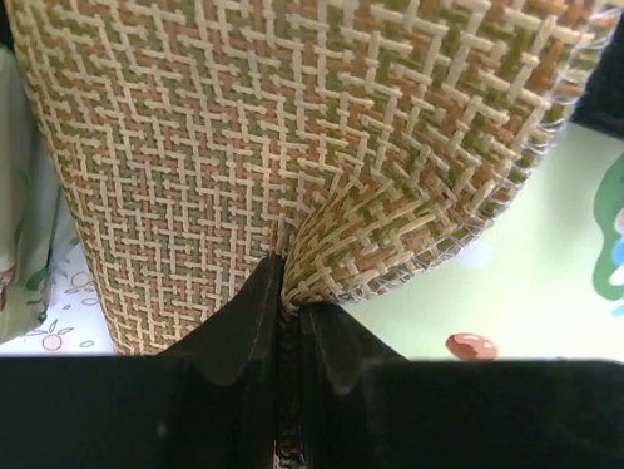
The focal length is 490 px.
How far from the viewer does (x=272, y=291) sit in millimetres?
115

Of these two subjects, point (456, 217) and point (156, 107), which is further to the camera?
point (156, 107)

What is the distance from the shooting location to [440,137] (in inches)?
3.92

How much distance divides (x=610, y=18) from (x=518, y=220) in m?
0.16

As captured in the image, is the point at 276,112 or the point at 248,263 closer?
the point at 276,112

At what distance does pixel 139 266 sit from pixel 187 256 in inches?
0.72

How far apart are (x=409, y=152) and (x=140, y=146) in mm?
75

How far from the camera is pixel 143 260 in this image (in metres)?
0.16

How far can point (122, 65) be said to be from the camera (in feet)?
0.39

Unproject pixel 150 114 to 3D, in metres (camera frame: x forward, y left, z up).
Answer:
(0.130, 0.043, 0.032)

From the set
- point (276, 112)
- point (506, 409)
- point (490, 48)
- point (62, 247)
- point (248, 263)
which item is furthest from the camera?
point (62, 247)

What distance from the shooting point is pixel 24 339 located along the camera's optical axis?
0.21 meters

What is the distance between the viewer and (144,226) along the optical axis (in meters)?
0.15

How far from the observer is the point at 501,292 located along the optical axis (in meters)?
0.25

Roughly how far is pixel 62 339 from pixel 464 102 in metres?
0.20

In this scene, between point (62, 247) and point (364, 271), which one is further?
point (62, 247)

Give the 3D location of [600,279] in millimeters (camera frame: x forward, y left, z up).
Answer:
(260, -151, -23)

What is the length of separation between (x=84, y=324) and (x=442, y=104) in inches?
7.19

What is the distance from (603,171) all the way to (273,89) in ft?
0.62

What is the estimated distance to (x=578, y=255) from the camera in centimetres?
25.1

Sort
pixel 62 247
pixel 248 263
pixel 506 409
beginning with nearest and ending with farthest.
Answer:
1. pixel 506 409
2. pixel 248 263
3. pixel 62 247

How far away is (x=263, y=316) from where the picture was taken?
100mm

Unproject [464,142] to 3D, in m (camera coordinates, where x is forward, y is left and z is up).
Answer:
(0.098, -0.030, 0.018)
